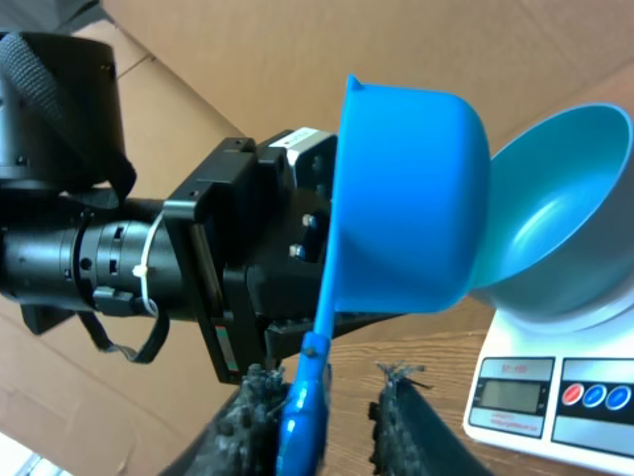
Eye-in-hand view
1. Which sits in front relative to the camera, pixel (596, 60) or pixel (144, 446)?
pixel (596, 60)
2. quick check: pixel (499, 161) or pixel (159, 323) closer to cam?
pixel (159, 323)
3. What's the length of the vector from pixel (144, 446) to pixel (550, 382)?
793 millimeters
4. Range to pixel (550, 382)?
283 millimeters
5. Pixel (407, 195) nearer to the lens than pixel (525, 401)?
yes
